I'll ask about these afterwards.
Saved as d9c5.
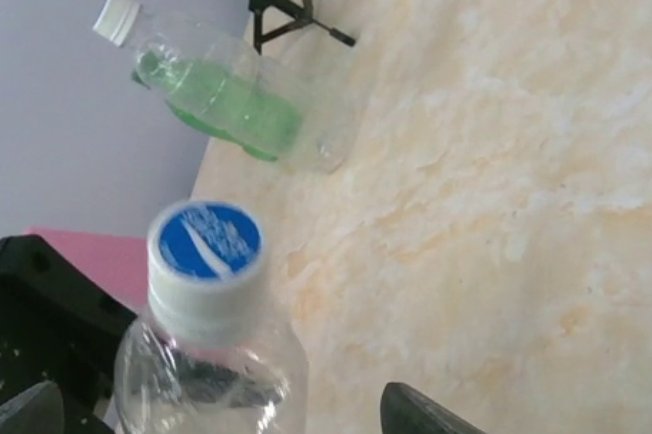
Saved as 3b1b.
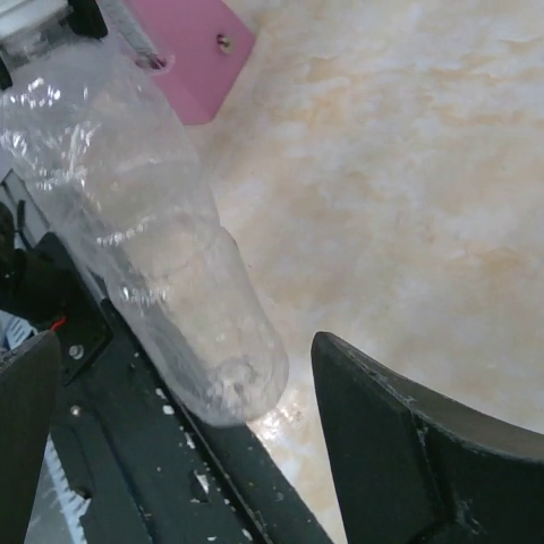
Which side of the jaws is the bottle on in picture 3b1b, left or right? left
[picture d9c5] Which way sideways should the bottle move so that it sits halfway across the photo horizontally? right
